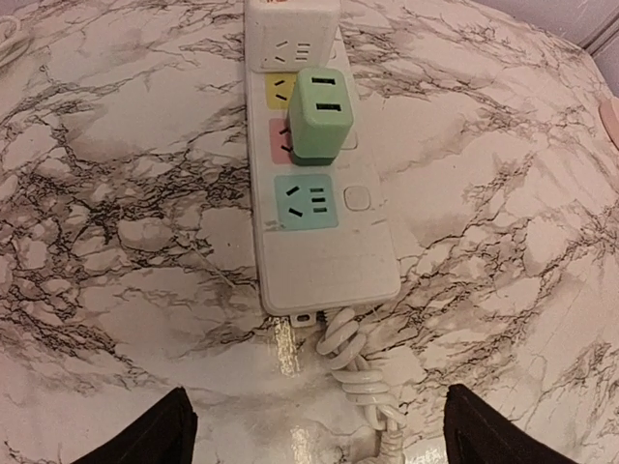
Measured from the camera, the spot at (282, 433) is 18 centimetres away.
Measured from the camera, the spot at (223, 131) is 22 centimetres away.
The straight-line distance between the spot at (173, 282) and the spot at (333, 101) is 14 centimetres.
